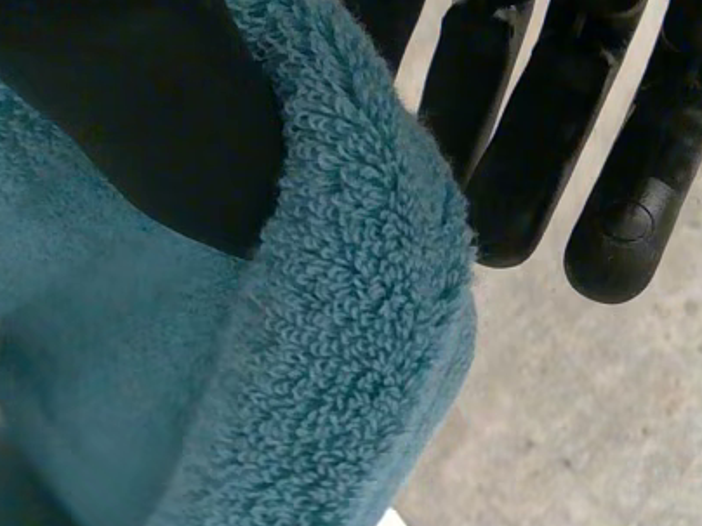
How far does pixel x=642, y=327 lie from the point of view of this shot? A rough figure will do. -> 0.62 metres.
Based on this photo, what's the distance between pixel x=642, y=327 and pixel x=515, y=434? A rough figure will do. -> 0.16 metres.
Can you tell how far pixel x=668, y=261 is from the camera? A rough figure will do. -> 0.63 metres.
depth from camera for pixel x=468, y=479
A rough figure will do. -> 0.67 metres.
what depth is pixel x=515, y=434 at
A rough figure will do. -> 0.66 metres.
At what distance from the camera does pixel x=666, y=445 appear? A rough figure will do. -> 0.59 metres.
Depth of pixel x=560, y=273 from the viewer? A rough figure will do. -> 0.67 metres.
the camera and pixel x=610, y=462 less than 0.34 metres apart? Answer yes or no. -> No.
